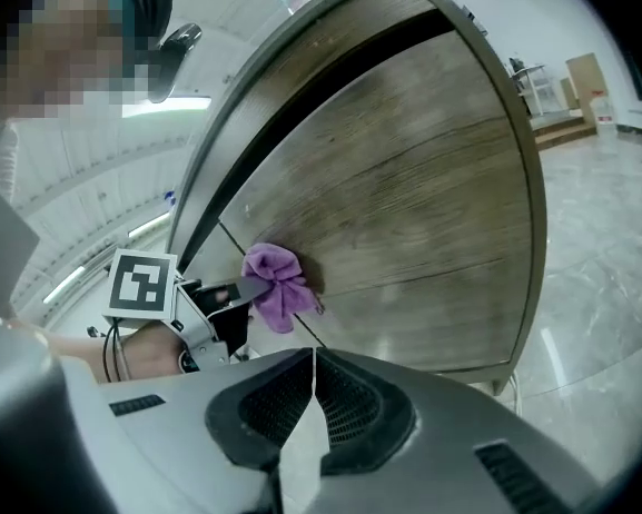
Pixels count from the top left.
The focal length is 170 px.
Checking: how far is the spot at pixel (421,289) from my camera right now?
a. 0.363 meters b. 0.187 meters c. 1.376 meters d. 0.707 meters
Answer: b
How far into the scene is the cloth at pixel (279,282), counting from the camera?
a. 0.027 meters b. 0.234 meters c. 0.114 meters d. 0.056 meters
Answer: b
Can you tell how far the spot at pixel (304,221) is from the camera?
a. 0.198 meters b. 0.425 meters
Answer: a
Camera-to-spot at pixel (454,234) range?
a. 0.082 meters b. 0.140 meters
Answer: b
Give me the depth of the spot at pixel (362,303).
a. 0.113 meters b. 1.015 meters c. 0.235 meters d. 0.488 meters
Answer: c
